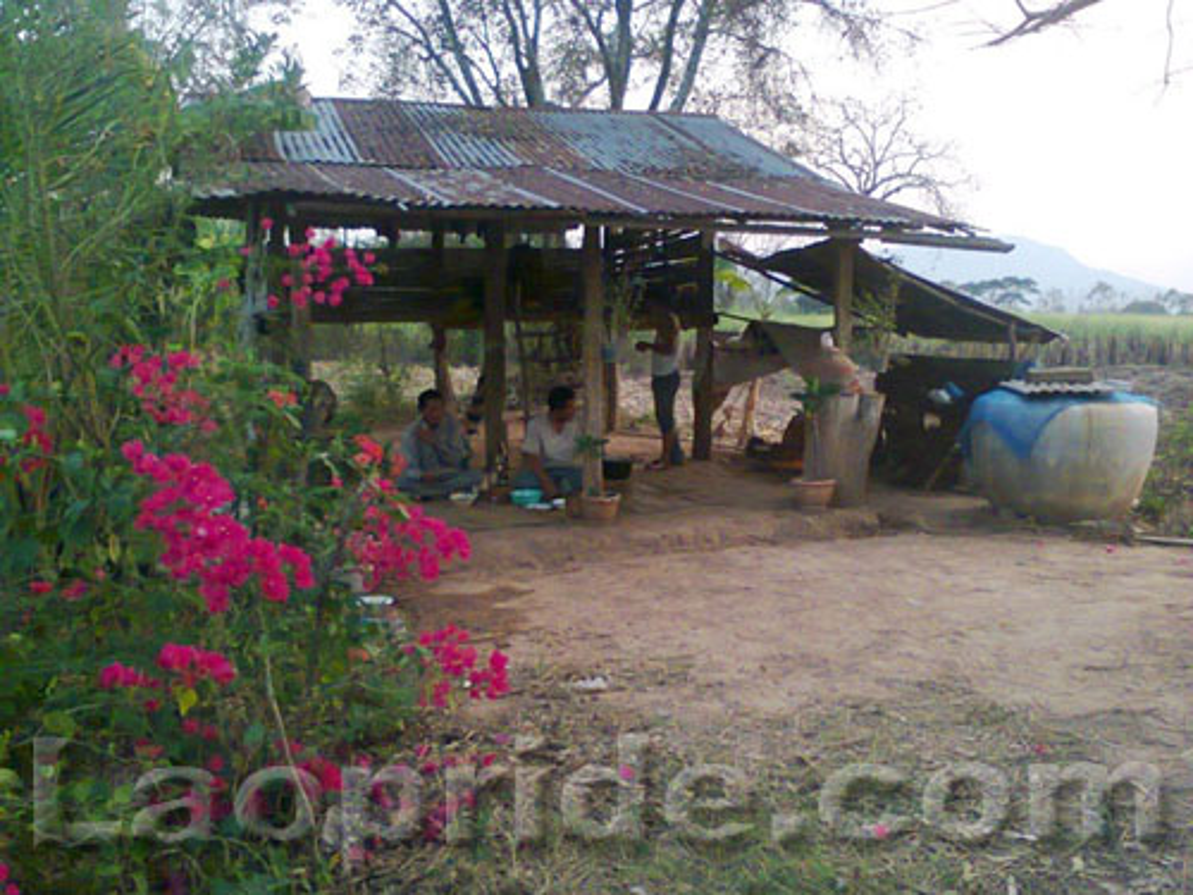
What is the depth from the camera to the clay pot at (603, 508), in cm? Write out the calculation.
Edge pixels: (580, 508), (620, 508)
Actual span across the view: about 29.1 cm
Span in the image = 620 - 580 = 40 px
Focal length: about 1100 px
Depth = focal length * actual span / span in the image = 1100 * 29.1 / 40 = 800.2 cm
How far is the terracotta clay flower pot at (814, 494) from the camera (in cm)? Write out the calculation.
Edge pixels: (792, 493), (835, 493)
Actual span across the view: about 33.1 cm
Span in the image = 835 - 792 = 43 px
Depth = focal length * actual span / span in the image = 1100 * 33.1 / 43 = 846.7 cm
